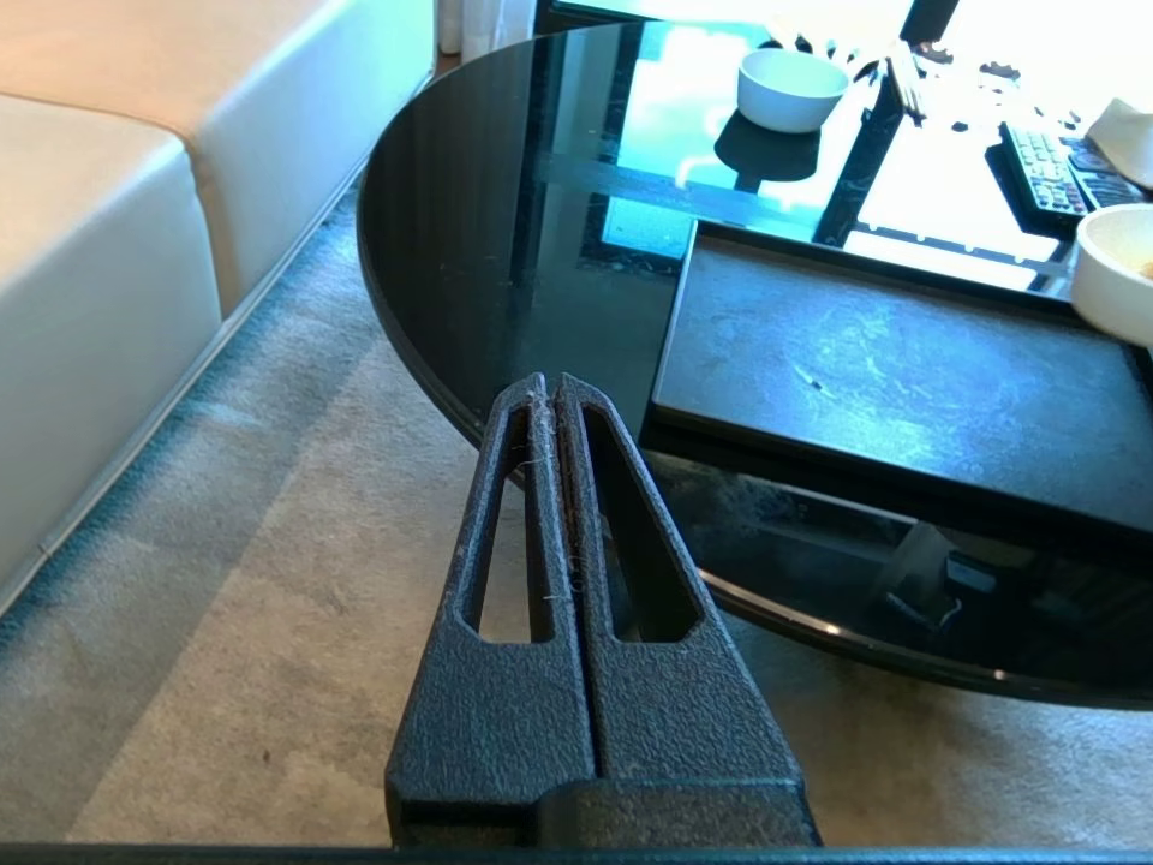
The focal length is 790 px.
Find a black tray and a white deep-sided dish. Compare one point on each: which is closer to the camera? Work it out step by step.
Black tray: pixel (891, 386), depth ≈ 55.5 cm
White deep-sided dish: pixel (795, 82), depth ≈ 86.9 cm
Depths: 55.5 < 86.9
Closer: black tray
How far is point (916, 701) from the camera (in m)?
0.861
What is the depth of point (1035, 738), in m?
0.839
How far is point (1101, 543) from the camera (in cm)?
47.5
